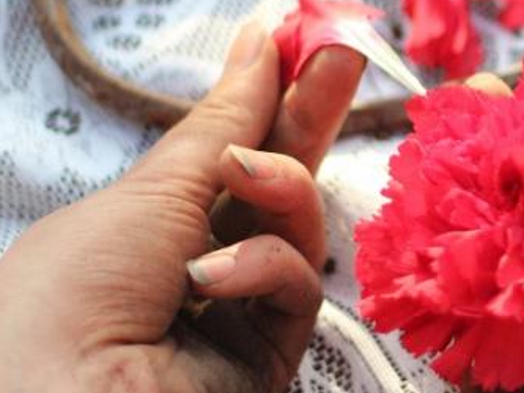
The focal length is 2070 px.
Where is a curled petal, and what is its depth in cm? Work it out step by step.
Position in the image: (335, 32)
Opposite edges: (285, 19), (425, 88)
Size in the image = √((425 - 285)² + (88 - 19)²) = 156 px
Physical size ≈ 3.4 cm
Distance from the camera = focal length × physical size / size in the image = 2070 × 3.4 / 156 = 45.1 cm
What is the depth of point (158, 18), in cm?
51.1
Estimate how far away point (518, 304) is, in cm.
35.1
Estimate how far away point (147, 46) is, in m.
0.503
